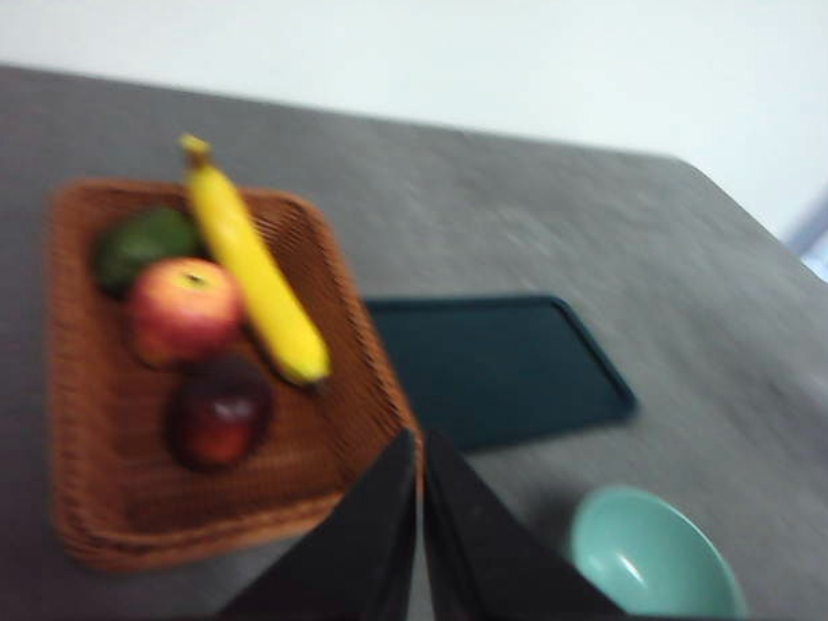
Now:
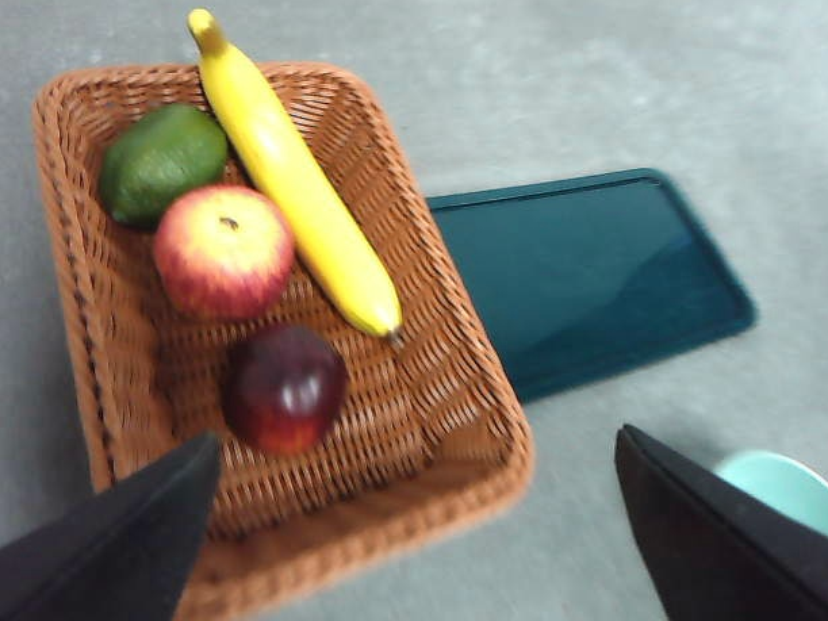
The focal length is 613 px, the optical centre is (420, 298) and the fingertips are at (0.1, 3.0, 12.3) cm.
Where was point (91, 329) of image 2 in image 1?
[65, 347]
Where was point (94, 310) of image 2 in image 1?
[69, 337]
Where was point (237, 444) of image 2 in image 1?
[173, 465]
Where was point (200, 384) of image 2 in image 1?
[147, 416]
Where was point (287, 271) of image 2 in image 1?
[234, 323]
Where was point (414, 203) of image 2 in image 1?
[347, 287]
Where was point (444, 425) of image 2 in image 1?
[357, 460]
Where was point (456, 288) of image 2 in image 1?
[376, 348]
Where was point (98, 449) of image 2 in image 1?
[56, 442]
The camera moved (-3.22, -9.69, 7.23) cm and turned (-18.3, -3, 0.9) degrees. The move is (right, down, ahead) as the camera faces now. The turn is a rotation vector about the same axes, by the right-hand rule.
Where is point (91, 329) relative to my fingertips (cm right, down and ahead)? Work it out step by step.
Match in image 1: (65, 347)
Lens distortion: small
Corrected for the turn = (65, 347) rotated by (18.3, 3, -0.9) degrees = (98, 155)
Parallax in y = 155 - 329 = -174 px
Pixels from centre = 155 - 298 = -143 px
Depth = (focal length * move down - pixels from centre * move ahead) / parallax = (613 * (-9.69) - (-143) * 7.23) / (-174) = (-5939.97 - (-1033.89)) / (-174) = -4906.08 / (-174) = 28.2 cm
Right of the camera = (x - centre x) * depth / focal length = (91 - 420) * 28.2 / 613 = -15.1 cm
Down from the camera = (y - centre y) * depth / focal length = (329 - 298) * 28.2 / 613 = 1.4 cm
From the fingertips = (right, down, depth) - fingertips = (-15.1, 1.4, 28.2) - (0.1, 3.0, 12.3) = (-15.2, -1.6, 15.9) cm
Would the fingertips close on that exact spot? no
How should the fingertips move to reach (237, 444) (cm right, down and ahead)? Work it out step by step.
Match in image 1: (173, 465)
Lens distortion: small
Corrected for the turn = (173, 465) rotated by (18.3, 3, -0.9) degrees = (218, 267)
Parallax in y = 267 - 444 = -177 px
Pixels from centre = 267 - 298 = -31 px
Depth = (focal length * move down - pixels from centre * move ahead) / parallax = (613 * (-9.69) - (-31) * 7.23) / (-177) = (-5939.97 - (-224.13)) / (-177) = -5715.84 / (-177) = 32.3 cm
Right of the camera = (x - centre x) * depth / focal length = (237 - 420) * 32.3 / 613 = -9.6 cm
Down from the camera = (y - centre y) * depth / focal length = (444 - 298) * 32.3 / 613 = 7.7 cm
From the fingertips = (right, down, depth) - fingertips = (-9.6, 7.7, 32.3) - (0.1, 3.0, 12.3) = (-9.7, 4.7, 20.0) cm
Would the fingertips close on that exact spot? no
